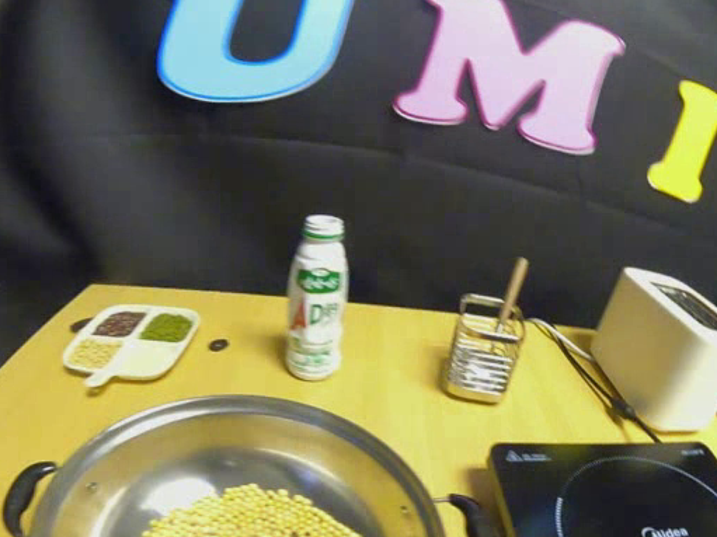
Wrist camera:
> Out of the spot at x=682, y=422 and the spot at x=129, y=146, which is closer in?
Between the spot at x=682, y=422 and the spot at x=129, y=146, the one closer to the camera is the spot at x=682, y=422.
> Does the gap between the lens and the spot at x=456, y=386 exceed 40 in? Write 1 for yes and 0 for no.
0
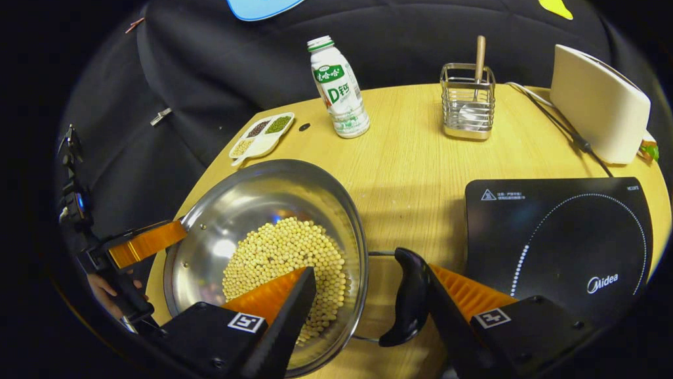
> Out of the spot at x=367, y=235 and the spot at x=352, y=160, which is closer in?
Between the spot at x=367, y=235 and the spot at x=352, y=160, the one closer to the camera is the spot at x=367, y=235.
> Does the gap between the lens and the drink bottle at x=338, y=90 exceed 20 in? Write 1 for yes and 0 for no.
0
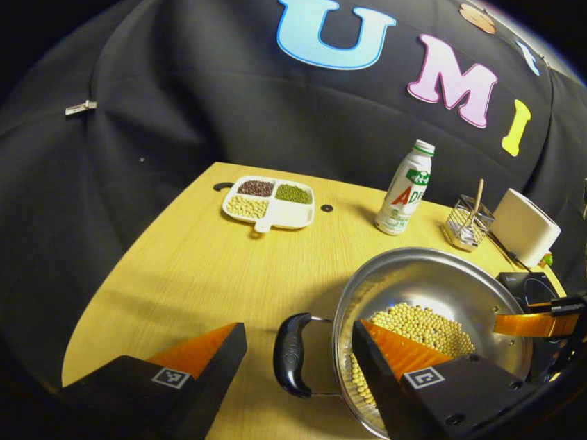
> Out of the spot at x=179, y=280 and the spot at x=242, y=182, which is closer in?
Between the spot at x=179, y=280 and the spot at x=242, y=182, the one closer to the camera is the spot at x=179, y=280.
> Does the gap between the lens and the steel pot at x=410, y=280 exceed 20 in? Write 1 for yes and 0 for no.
0
